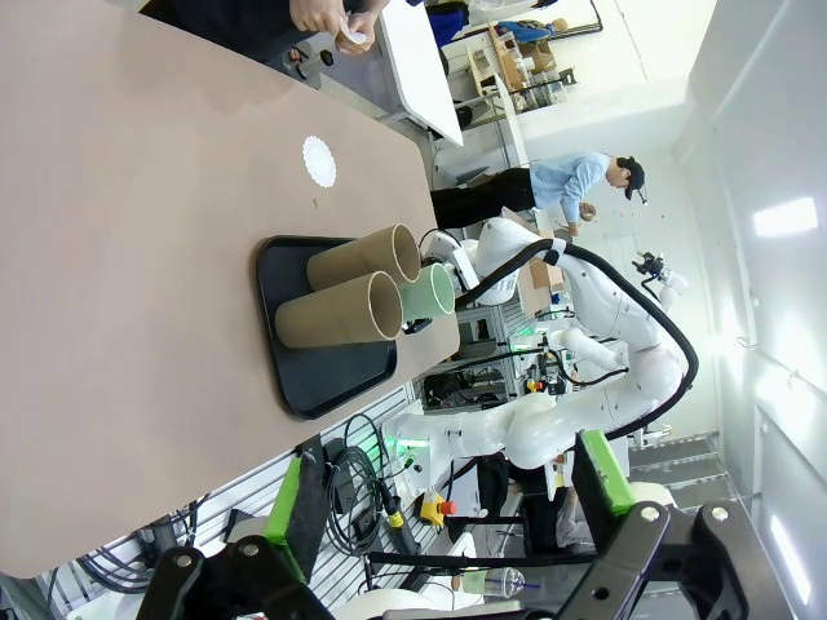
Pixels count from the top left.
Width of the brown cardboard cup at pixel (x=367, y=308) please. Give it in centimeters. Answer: 7.3 centimeters.
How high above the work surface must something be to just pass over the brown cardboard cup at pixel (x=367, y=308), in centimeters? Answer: 16.0 centimeters.
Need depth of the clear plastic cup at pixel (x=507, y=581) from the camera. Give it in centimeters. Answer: 109.7 centimeters.
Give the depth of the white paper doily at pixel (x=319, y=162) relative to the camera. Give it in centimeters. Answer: 78.2 centimeters.
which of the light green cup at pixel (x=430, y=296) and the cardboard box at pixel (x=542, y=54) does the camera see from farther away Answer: The cardboard box.
